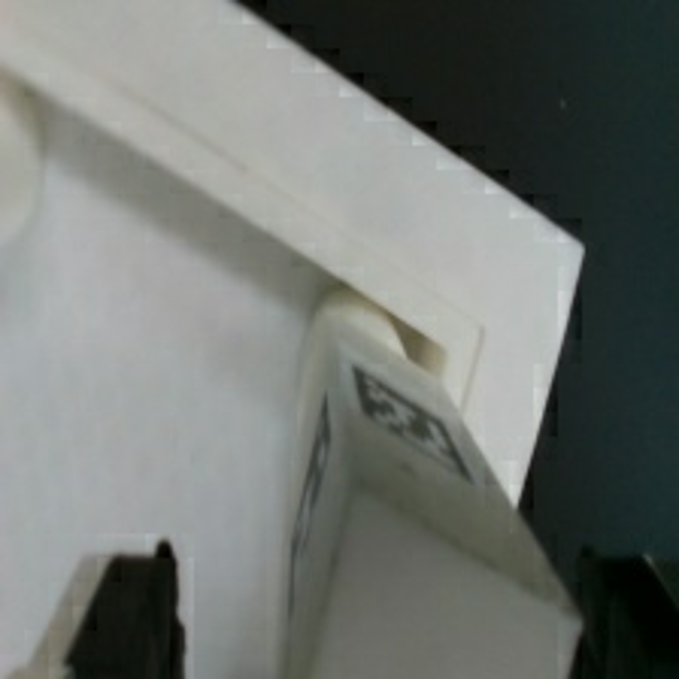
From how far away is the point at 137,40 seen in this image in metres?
0.113

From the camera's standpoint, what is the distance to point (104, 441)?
154 mm

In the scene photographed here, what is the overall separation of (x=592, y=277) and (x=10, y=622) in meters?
0.205

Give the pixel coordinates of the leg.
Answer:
[410, 486]

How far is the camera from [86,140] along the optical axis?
0.142 m

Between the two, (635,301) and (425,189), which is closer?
(425,189)

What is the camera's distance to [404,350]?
0.445 ft

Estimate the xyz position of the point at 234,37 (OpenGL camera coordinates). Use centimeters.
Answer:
(-2.6, 4.0, -11.5)

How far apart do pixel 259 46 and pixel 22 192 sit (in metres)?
0.077

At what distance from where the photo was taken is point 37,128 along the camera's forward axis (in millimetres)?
140

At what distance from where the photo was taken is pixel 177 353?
152 millimetres

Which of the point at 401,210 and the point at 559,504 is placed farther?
the point at 559,504

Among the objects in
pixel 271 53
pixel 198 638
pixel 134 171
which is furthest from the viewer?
pixel 198 638

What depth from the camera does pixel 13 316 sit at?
0.148 m

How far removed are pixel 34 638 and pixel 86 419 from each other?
0.049 meters

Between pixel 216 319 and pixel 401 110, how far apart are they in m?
0.068

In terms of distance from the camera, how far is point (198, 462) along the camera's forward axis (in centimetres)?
15.7

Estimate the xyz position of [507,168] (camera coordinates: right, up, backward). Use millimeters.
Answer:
(51, 29, -151)
